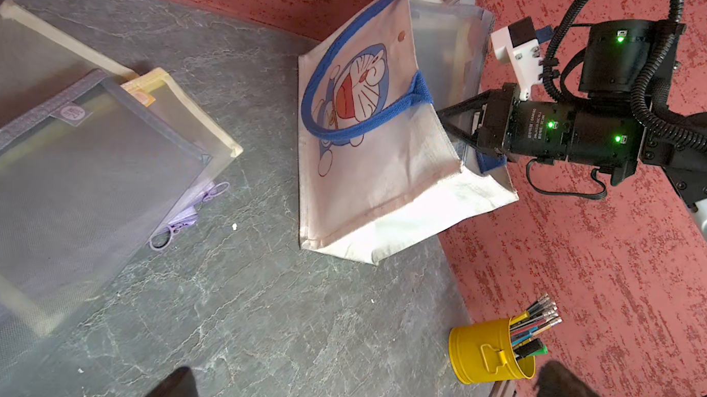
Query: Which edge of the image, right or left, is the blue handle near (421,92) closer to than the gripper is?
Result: right
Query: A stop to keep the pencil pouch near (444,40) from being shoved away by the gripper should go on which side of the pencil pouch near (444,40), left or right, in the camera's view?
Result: right
